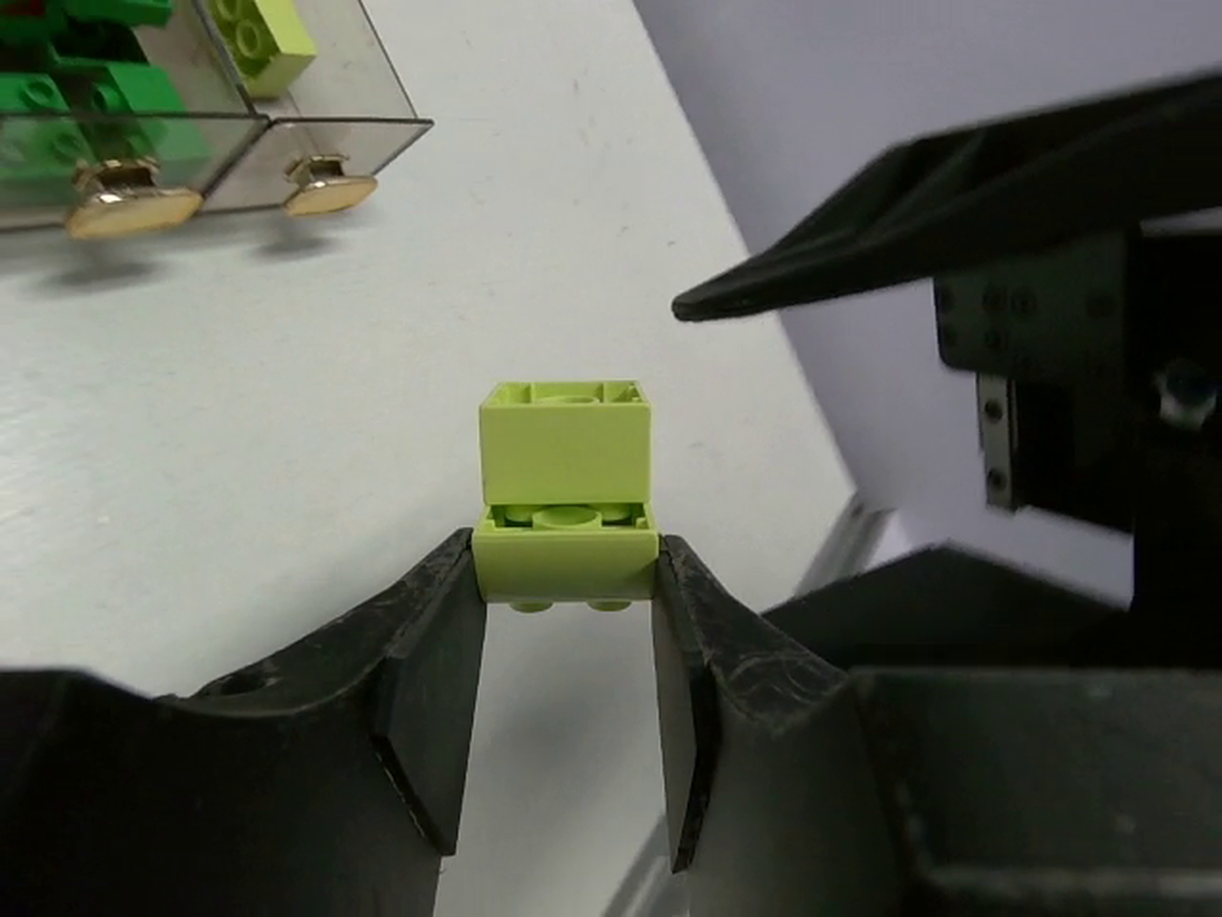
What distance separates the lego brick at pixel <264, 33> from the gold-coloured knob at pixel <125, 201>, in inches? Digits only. 4.9
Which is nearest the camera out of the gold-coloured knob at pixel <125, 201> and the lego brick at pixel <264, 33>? gold-coloured knob
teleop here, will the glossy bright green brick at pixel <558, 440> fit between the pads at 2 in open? Yep.
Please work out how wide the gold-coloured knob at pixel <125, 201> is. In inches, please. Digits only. 0.9
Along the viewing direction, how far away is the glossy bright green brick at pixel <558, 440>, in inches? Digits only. 5.5
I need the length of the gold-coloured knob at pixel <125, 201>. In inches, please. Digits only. 1.3
